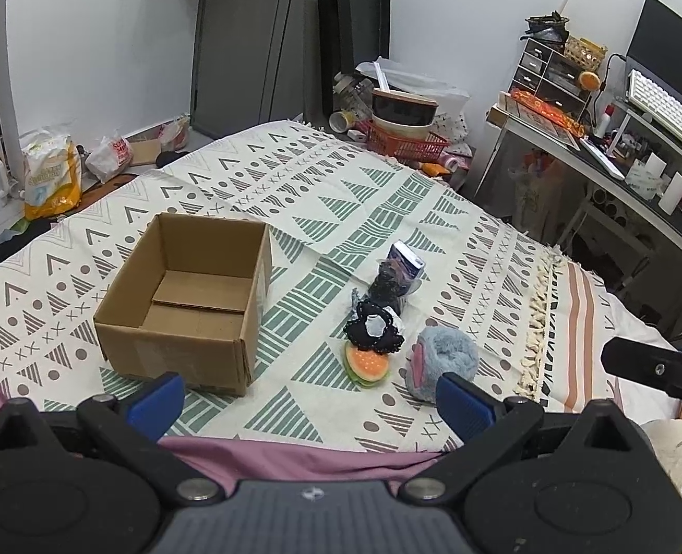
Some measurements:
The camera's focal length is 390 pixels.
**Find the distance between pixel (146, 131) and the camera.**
around 147.6 cm

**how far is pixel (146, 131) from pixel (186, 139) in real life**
around 18.6 cm

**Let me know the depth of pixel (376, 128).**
around 85.3 cm

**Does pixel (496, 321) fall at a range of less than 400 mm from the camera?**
no

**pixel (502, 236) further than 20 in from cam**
yes

